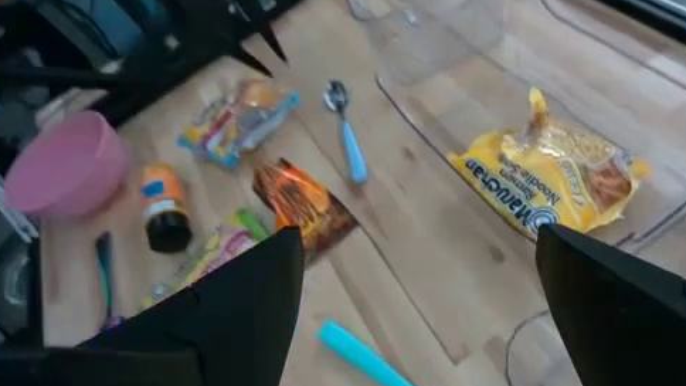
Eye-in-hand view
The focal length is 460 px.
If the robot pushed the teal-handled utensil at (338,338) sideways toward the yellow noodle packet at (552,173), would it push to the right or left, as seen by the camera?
right
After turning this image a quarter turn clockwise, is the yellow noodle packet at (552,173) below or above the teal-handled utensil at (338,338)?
below
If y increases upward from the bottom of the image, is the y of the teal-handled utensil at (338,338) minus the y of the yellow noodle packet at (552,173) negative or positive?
negative
